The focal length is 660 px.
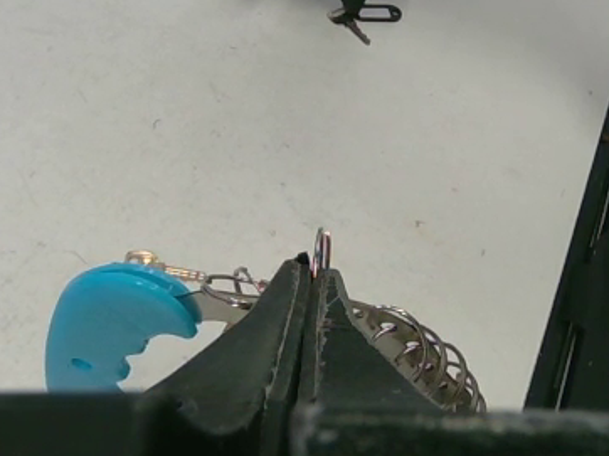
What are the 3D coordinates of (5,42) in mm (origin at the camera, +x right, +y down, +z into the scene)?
(-238, -148, 531)

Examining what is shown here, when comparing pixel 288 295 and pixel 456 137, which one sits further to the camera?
pixel 456 137

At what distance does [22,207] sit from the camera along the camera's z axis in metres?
0.44

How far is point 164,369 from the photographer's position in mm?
392

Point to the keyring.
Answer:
(418, 350)

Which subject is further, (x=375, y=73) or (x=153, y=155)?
(x=375, y=73)

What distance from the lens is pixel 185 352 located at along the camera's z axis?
40.0 centimetres

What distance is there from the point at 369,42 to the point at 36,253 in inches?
13.06

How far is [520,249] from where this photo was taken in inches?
18.58

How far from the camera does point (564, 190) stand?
1.676 feet

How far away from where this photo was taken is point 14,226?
435mm

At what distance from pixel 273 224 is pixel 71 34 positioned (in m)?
0.25

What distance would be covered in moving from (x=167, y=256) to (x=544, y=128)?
33.0 centimetres

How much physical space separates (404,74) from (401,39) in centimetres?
4.8

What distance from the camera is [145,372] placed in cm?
38.9

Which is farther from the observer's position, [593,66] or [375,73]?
[593,66]

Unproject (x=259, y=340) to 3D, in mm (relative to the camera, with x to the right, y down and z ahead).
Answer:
(-7, 17, 99)

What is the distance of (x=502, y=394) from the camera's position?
40.6cm
